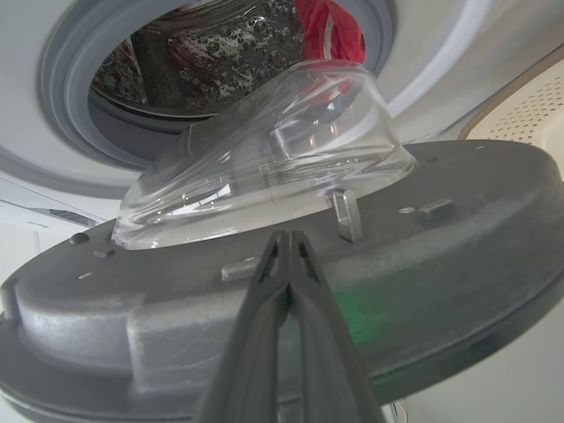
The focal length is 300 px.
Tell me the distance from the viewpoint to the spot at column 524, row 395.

roughly 49.8 centimetres

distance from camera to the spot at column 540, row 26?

roughly 27.0 centimetres

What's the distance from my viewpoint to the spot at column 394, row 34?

roughly 27.4 centimetres

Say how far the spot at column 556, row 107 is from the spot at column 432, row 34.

roughly 20.5 centimetres

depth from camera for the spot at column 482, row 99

roughly 40.2 centimetres

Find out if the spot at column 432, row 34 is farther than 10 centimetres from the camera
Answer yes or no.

yes

